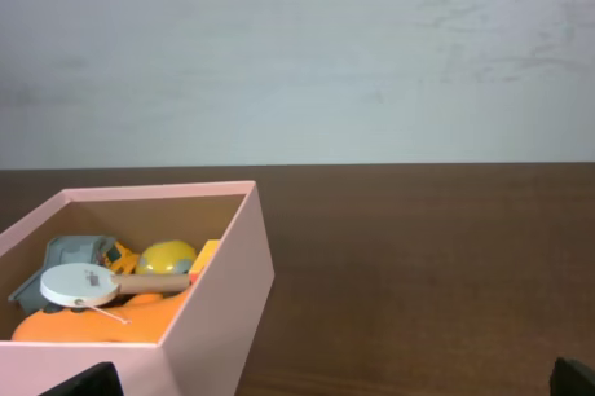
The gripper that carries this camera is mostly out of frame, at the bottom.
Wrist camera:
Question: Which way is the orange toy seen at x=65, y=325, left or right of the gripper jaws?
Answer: Left.

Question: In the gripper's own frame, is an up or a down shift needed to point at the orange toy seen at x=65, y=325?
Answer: Down.

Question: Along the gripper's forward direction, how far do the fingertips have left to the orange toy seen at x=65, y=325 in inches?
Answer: 6.1in.

